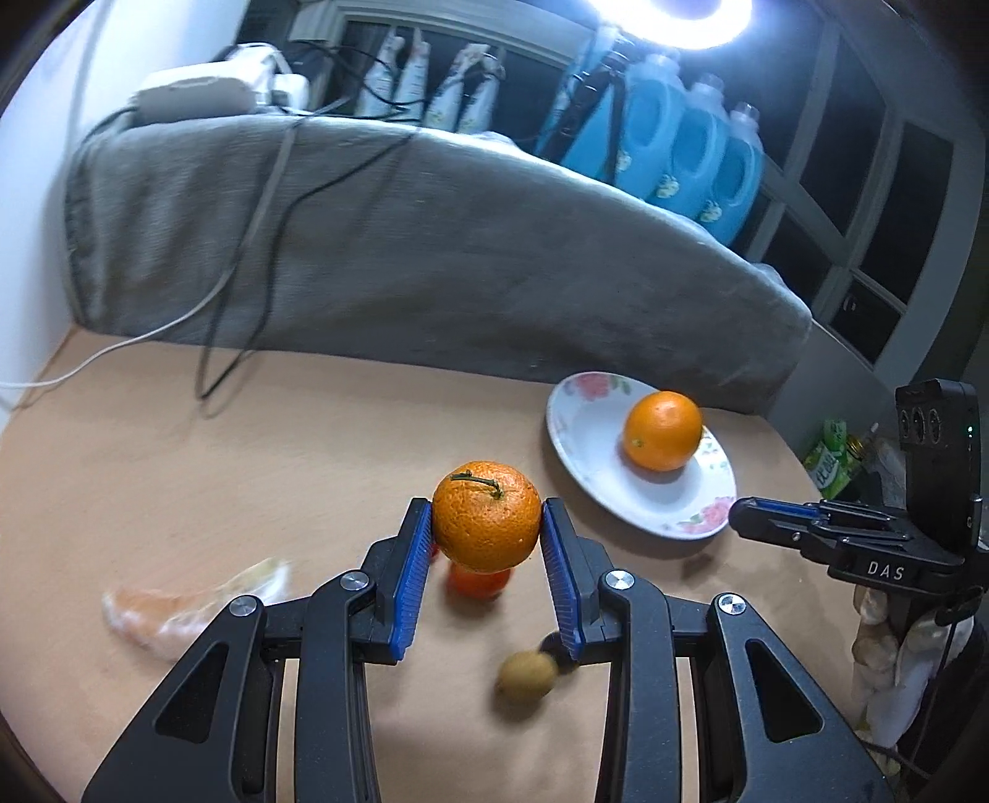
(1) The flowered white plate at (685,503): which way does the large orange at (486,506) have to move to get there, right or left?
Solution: Right.
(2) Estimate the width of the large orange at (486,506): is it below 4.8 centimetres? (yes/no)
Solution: Yes.
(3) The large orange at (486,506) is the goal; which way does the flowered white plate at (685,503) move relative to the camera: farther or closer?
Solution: Closer.
